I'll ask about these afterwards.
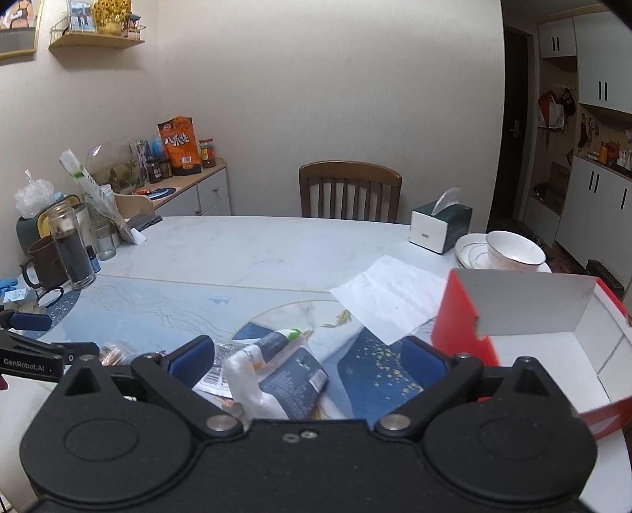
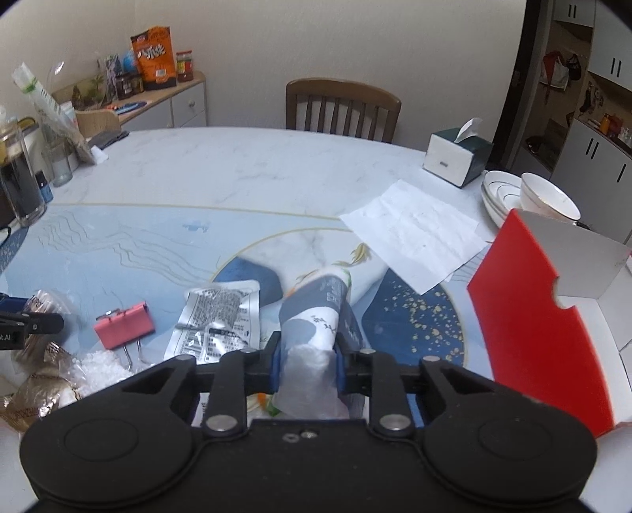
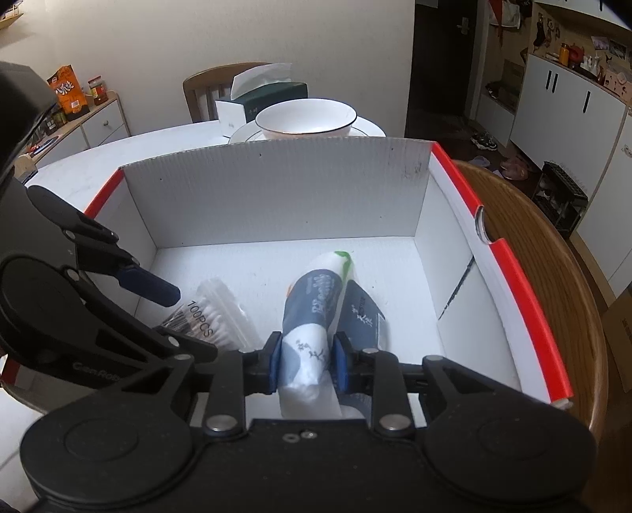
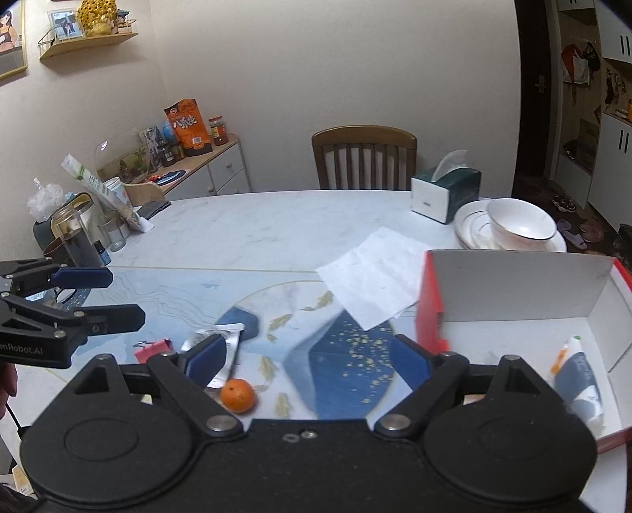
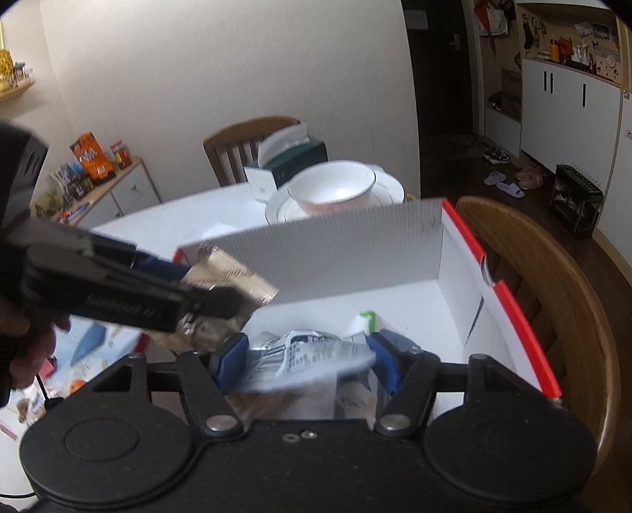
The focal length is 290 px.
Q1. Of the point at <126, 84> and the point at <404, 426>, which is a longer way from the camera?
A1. the point at <126, 84>

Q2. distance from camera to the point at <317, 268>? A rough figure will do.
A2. 12 inches

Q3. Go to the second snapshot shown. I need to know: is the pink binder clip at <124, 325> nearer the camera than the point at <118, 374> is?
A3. nope

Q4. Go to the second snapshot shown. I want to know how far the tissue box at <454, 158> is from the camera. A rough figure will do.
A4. 17 inches

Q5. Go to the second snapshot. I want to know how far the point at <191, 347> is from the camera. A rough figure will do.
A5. 8 inches

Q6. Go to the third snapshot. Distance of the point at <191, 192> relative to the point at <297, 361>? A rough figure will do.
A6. 8 inches

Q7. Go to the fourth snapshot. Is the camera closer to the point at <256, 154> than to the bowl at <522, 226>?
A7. nope

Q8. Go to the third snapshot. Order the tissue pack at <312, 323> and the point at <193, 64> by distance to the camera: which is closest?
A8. the tissue pack at <312, 323>

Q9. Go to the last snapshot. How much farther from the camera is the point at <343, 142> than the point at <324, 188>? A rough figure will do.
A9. 31 inches

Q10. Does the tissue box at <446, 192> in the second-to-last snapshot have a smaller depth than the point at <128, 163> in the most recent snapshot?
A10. yep

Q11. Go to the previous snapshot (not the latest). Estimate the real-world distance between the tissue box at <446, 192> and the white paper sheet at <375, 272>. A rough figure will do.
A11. 8 inches

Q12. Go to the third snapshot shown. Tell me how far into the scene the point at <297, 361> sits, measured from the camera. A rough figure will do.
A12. 4 inches

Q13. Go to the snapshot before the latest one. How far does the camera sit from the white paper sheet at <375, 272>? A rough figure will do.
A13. 17 inches

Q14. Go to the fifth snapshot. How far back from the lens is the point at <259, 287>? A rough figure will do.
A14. 8 inches

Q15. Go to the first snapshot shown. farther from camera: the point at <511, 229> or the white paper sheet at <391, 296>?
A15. the point at <511, 229>

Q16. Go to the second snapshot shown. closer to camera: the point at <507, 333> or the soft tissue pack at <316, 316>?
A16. the soft tissue pack at <316, 316>

